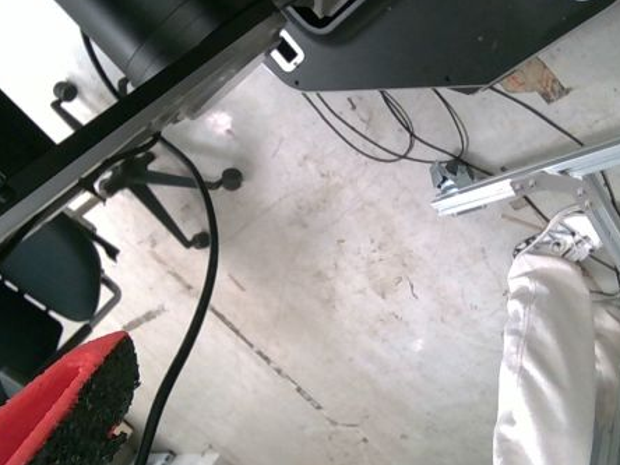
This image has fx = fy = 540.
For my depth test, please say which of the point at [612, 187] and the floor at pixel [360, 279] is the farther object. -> the floor at pixel [360, 279]
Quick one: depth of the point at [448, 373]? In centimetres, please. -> 197.7cm
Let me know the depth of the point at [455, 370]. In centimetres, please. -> 194.4cm
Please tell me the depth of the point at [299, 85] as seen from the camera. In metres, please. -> 0.959m
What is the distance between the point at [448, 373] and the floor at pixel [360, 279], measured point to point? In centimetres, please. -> 50.1cm
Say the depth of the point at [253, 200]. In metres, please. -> 1.902m
